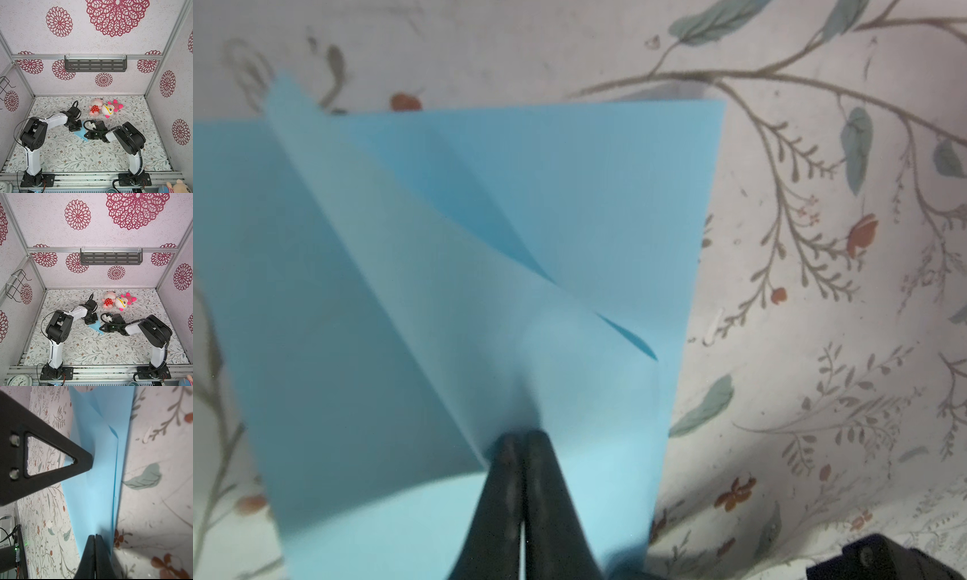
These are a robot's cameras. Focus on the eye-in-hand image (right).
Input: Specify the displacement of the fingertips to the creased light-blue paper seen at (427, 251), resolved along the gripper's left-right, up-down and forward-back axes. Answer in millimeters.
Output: left: 18, up: 52 and forward: 3
